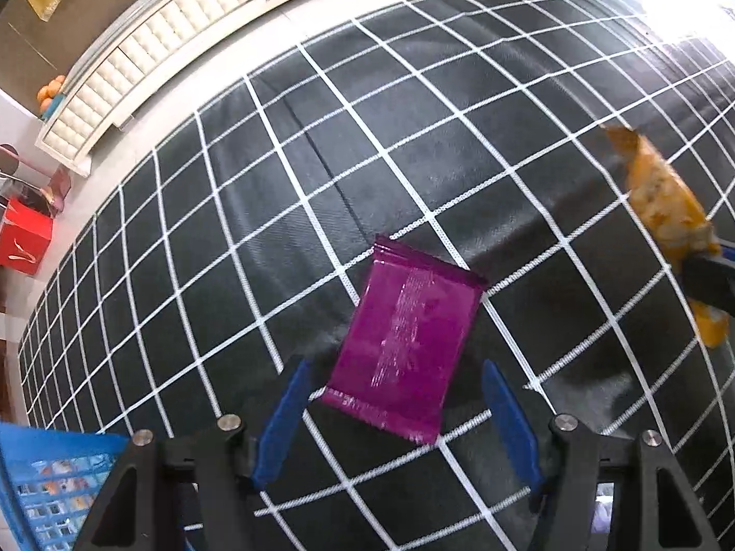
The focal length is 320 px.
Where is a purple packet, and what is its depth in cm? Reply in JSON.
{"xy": [417, 310], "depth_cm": 13.8}
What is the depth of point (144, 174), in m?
0.200
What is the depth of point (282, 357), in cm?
14.8
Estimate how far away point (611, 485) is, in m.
0.108
